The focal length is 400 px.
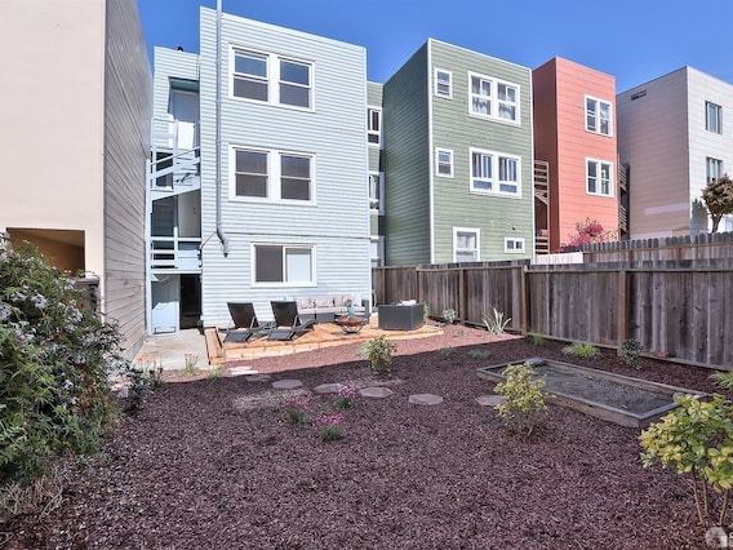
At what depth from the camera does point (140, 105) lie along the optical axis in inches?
391

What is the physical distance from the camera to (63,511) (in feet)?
7.93

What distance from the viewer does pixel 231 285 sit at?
11.1 metres

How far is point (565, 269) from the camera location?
735cm

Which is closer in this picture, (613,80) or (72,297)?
(72,297)

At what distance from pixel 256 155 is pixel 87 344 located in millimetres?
9762

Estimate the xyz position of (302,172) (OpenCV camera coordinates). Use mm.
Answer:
(-1902, -3071, 12068)

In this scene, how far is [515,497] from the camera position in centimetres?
253

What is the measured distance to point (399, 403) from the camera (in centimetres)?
451

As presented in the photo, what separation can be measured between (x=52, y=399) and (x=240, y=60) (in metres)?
11.5

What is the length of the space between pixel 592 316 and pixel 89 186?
8.26 m

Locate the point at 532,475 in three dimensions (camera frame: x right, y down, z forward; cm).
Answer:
(118, 142, 281)

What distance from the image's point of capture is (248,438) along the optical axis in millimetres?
3603

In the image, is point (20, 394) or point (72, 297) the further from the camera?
point (72, 297)

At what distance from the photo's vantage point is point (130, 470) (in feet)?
9.75

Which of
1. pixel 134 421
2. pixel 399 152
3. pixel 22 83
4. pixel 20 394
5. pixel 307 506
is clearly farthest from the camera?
pixel 399 152

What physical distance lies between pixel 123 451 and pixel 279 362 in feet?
12.4

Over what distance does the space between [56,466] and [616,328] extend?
7123 mm

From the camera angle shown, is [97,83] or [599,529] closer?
[599,529]

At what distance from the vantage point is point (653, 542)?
2.04m

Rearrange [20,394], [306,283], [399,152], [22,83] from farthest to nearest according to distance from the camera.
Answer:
[399,152] > [306,283] > [22,83] > [20,394]

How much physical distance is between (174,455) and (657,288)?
6429mm

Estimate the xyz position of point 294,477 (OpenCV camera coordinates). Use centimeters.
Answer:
(-51, 144, 287)
